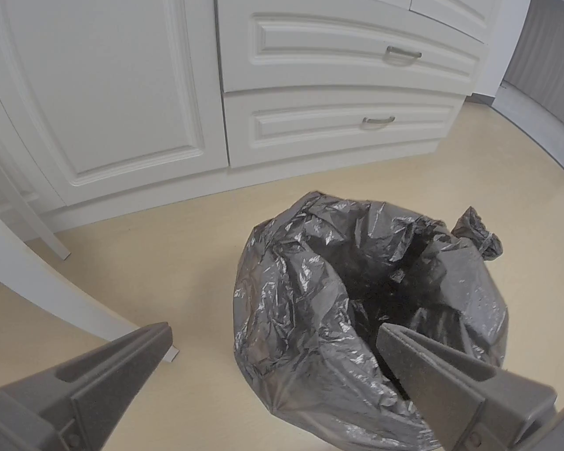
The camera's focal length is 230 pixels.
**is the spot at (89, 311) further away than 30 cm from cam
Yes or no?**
no

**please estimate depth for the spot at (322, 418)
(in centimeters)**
11.6

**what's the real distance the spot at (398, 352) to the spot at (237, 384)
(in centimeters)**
33.8

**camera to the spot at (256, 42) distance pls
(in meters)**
0.308

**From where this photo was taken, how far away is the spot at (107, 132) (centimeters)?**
32.8

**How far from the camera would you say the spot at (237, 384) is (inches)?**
12.5

